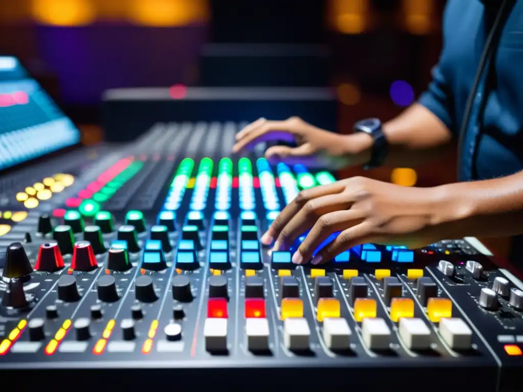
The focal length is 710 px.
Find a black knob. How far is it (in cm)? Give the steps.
Location: (16, 262)
Opposite edges: (16, 242), (17, 277)
Span in the image = √((17 − 16)² + (277 − 242)²) = 35 px
Real span ≈ 2.5 cm
Distance from the camera = focal length × real span ÷ span in the image = 710 × 2.5 ÷ 35 = 50.7 cm
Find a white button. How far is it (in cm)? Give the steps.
Location: (336, 333)
Opposite edges: (331, 318), (342, 349)
Span in the image = √((342 − 331)² + (349 − 318)²) = 33 px
Real span ≈ 2.1 cm
Distance from the camera = focal length × real span ÷ span in the image = 710 × 2.1 ÷ 33 = 45.2 cm
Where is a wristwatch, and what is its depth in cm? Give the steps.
Location: (377, 141)
Opposite edges: (368, 118), (380, 166)
Span in the image = √((380 − 368)² + (166 − 118)²) = 49 px
Real span ≈ 6.1 cm
Distance from the camera = focal length × real span ÷ span in the image = 710 × 6.1 ÷ 49 = 88.4 cm
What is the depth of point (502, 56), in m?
0.736
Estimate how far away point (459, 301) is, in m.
0.495
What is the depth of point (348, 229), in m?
0.531
